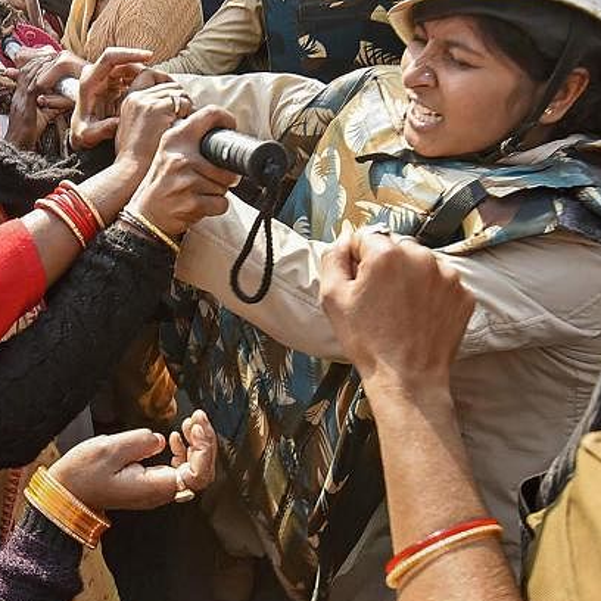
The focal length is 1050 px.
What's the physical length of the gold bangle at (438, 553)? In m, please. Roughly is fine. 0.08 m.
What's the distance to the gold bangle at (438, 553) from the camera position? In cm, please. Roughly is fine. 65 cm.
